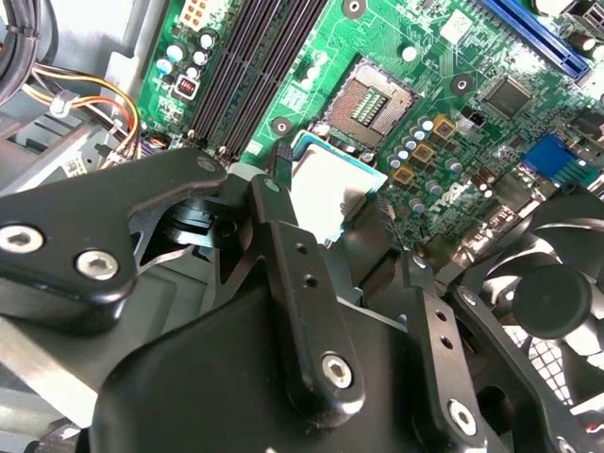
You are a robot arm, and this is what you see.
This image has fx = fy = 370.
i need the depth for pixel (x=496, y=335)
(in inches) Digits only.
4.3
Is the distance from the camera to the fan near (x=558, y=293) smaller than the distance from the camera to pixel (x=127, y=215)?
No.
If I'm looking through this camera, how far away is pixel (x=148, y=348) (inches)? Digits only.
2.4
Depth of pixel (x=42, y=102) from the viewer (inches)? Digits only.
7.5
Check whether the distance from the camera to pixel (x=149, y=326) is below 20in.
Yes.
Is pixel (x=524, y=376) at a shallower depth than pixel (x=209, y=140)?
Yes.
